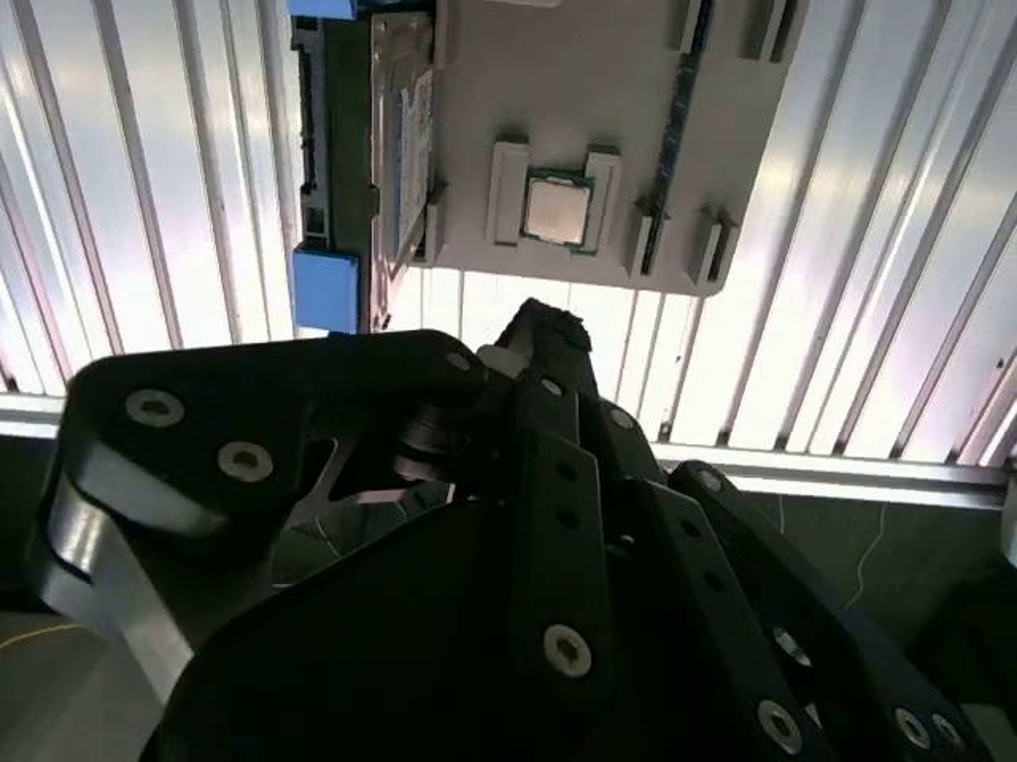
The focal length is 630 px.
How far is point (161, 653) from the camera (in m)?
0.068
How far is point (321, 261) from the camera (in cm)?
19.7
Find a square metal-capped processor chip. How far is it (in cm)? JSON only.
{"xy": [556, 199], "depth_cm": 32.8}
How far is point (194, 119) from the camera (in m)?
0.326
